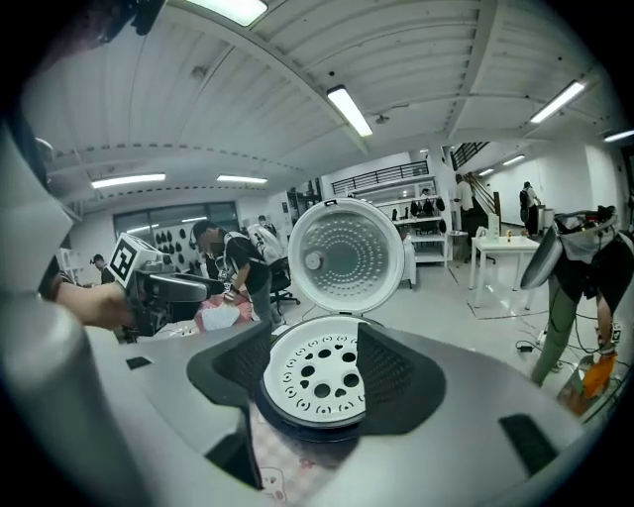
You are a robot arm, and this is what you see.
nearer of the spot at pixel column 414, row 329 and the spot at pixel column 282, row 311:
The spot at pixel column 414, row 329
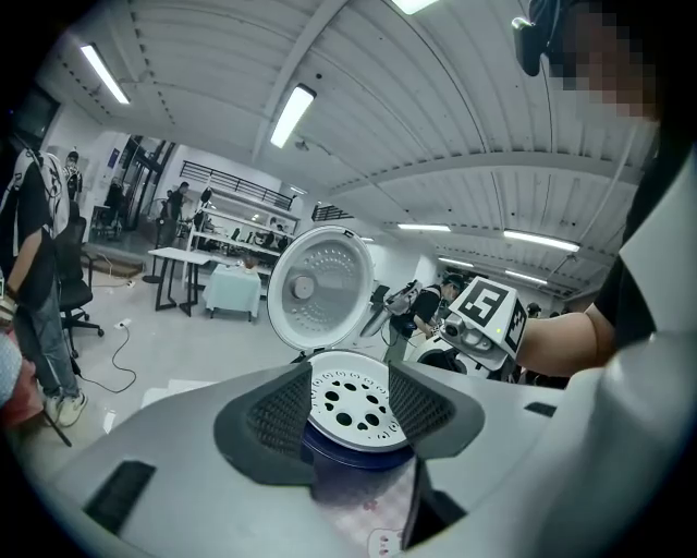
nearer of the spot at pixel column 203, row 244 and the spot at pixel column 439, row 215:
The spot at pixel column 203, row 244
